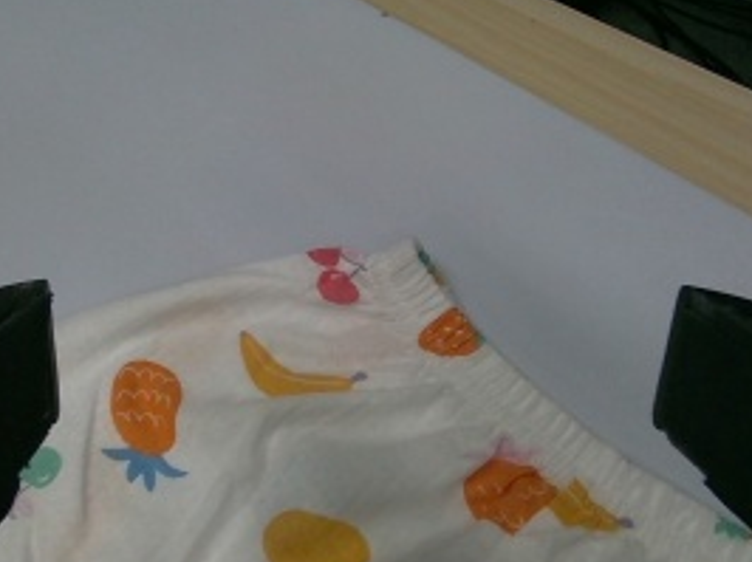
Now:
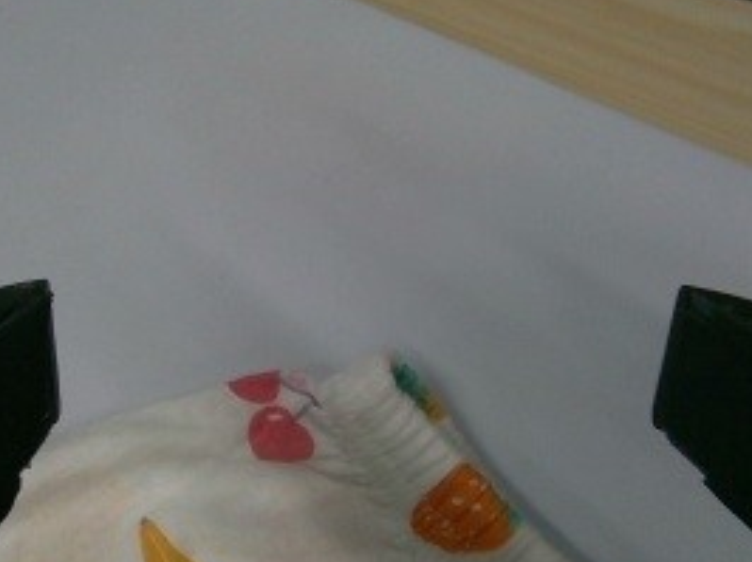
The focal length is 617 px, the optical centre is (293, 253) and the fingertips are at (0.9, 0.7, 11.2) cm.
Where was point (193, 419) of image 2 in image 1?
[282, 271]
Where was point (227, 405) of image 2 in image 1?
[305, 265]
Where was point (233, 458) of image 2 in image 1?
[305, 298]
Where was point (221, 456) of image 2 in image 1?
[298, 296]
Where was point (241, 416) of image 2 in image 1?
[314, 272]
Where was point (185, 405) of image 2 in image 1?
[276, 263]
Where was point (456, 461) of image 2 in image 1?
[449, 305]
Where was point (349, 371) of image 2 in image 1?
[386, 249]
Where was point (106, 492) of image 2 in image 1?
[215, 317]
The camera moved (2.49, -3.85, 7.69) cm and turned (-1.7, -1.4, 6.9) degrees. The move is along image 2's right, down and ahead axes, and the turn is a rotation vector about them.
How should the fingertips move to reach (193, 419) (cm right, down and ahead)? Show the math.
Same point in image 1: (282, 271)
Lens distortion: small
With the camera's turn undone = (282, 271) rotated by (1.7, 1.4, -6.9) degrees = (298, 253)
Parallax in y = 253 - 419 = -166 px
Pixels from centre = 253 - 253 = 0 px
Depth = (focal length * move down - pixels from centre * move ahead) / parallax = (617 * (-3.85) - 0 * 7.69) / (-166) = (-2375.45 - 0) / (-166) = -2375.45 / (-166) = 14.3 cm
Right of the camera = (x - centre x) * depth / focal length = (193 - 293) * 14.3 / 617 = -2.3 cm
Down from the camera = (y - centre y) * depth / focal length = (419 - 253) * 14.3 / 617 = 3.8 cm
From the fingertips = (right, down, depth) - fingertips = (-2.3, 3.8, 14.3) - (0.9, 0.7, 11.2) = (-3.2, 3.1, 3.1) cm
Would the fingertips close on that exact spot? no
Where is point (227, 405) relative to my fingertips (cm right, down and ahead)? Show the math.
Same point in image 1: (305, 265)
Lens distortion: small
With the camera's turn undone = (305, 265) rotated by (1.7, 1.4, -6.9) degrees = (320, 244)
Parallax in y = 244 - 405 = -161 px
Pixels from centre = 244 - 253 = -9 px
Depth = (focal length * move down - pixels from centre * move ahead) / parallax = (617 * (-3.85) - (-9) * 7.69) / (-161) = (-2375.45 - (-69.21)) / (-161) = -2306.24 / (-161) = 14.3 cm
Right of the camera = (x - centre x) * depth / focal length = (227 - 293) * 14.3 / 617 = -1.5 cm
Down from the camera = (y - centre y) * depth / focal length = (405 - 253) * 14.3 / 617 = 3.5 cm
From the fingertips = (right, down, depth) - fingertips = (-1.5, 3.5, 14.3) - (0.9, 0.7, 11.2) = (-2.4, 2.8, 3.1) cm
Would the fingertips close on that exact spot? no
